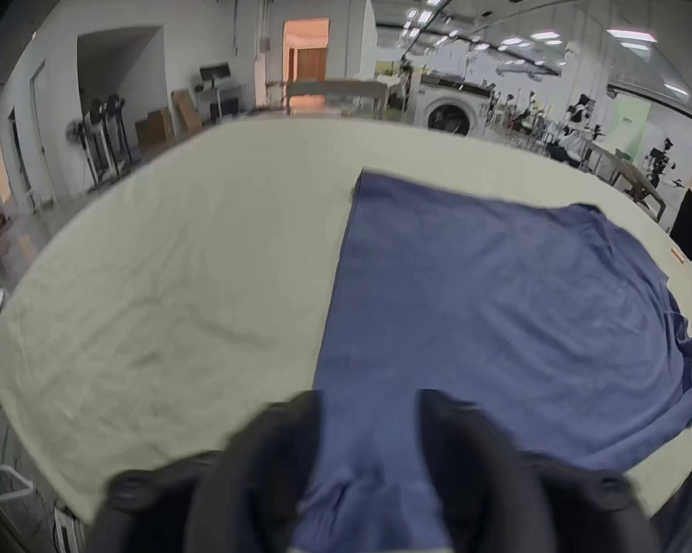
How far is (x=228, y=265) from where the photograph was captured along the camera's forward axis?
25.8 centimetres

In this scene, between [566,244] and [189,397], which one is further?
[566,244]

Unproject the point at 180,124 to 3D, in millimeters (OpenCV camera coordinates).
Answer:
(-3236, -2897, 3749)

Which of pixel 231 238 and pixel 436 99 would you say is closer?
pixel 231 238

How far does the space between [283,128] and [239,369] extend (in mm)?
807

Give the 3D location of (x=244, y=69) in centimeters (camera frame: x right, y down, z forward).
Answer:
(-243.6, -472.2, 436.5)

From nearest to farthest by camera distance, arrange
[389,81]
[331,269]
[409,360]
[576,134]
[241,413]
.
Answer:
[241,413], [409,360], [331,269], [389,81], [576,134]

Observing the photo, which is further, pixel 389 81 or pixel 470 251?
pixel 389 81

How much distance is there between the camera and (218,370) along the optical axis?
0.174 m

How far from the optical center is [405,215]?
31.7 centimetres

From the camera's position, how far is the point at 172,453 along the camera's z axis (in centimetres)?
12.3

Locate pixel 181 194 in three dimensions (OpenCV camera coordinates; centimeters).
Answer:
(-29.5, -14.6, 38.7)

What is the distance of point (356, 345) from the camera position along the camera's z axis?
0.196m

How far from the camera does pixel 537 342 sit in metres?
0.194

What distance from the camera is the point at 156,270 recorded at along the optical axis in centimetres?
24.6

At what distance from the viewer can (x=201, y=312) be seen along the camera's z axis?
211 millimetres

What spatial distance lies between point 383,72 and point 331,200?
7467 mm

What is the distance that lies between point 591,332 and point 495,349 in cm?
14.6

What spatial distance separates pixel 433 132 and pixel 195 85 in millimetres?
5674

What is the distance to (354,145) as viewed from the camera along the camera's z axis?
1.964ft

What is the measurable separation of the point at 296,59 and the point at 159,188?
6.836m

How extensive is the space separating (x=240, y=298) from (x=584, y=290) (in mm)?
412

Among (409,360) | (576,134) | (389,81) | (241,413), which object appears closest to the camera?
(241,413)
